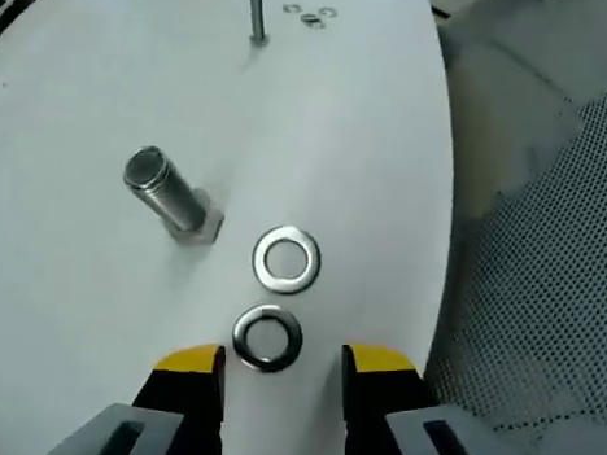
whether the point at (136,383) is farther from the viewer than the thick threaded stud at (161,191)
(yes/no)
yes
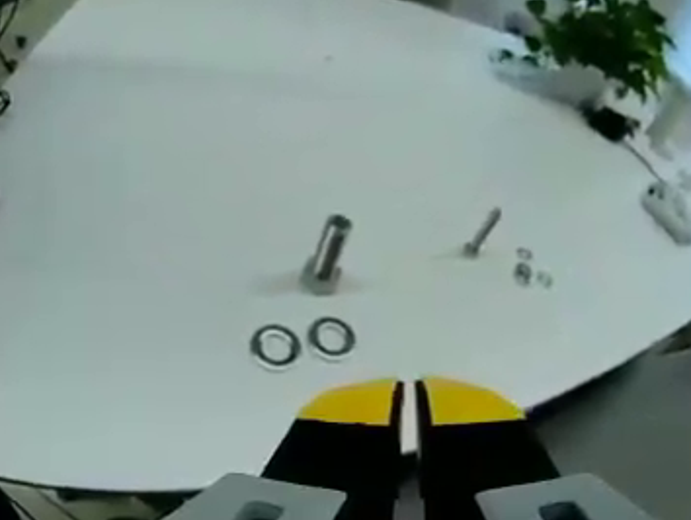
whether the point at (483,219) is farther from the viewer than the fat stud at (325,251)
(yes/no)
yes
